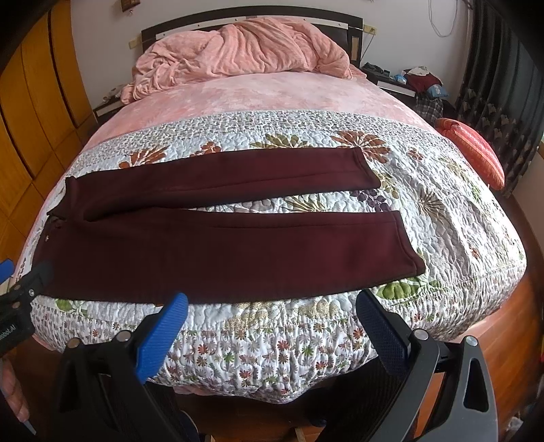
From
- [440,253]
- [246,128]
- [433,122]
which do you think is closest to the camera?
[440,253]

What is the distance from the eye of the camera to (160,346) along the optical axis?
0.075 m

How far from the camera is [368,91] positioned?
0.864 m

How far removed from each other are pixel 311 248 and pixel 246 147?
0.986 ft

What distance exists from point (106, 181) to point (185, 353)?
0.438 m

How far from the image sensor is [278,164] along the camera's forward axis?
410mm

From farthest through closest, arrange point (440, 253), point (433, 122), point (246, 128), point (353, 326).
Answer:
point (433, 122) → point (246, 128) → point (440, 253) → point (353, 326)

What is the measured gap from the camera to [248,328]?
23.7 centimetres

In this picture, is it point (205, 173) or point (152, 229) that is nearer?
point (152, 229)

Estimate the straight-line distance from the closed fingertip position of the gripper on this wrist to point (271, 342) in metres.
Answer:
0.135

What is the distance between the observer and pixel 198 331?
0.233m

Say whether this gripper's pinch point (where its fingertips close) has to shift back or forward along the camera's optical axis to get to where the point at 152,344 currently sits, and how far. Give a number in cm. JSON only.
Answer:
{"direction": "back", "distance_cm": 6.0}

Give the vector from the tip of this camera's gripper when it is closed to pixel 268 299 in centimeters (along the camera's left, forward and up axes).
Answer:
(0.6, 13.4, -5.2)

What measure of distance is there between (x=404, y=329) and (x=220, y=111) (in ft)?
2.489

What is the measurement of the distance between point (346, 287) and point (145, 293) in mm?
293

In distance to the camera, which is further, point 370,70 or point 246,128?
point 370,70

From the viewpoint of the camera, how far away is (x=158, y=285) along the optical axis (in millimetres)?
267

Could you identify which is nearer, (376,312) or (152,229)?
(376,312)

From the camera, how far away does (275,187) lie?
0.372 m

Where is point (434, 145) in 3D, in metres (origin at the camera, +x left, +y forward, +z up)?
(-0.595, 0.540, 0.316)

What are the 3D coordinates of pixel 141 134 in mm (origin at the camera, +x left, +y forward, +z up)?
(451, 558, 338)

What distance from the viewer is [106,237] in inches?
11.97

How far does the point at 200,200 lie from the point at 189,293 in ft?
0.552

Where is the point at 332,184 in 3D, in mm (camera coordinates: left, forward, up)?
(-115, 379, 90)

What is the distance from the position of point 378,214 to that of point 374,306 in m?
0.294

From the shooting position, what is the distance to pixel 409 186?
15.38 inches

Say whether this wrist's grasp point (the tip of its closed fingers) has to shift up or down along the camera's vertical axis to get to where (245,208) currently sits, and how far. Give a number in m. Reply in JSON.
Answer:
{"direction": "up", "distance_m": 0.077}
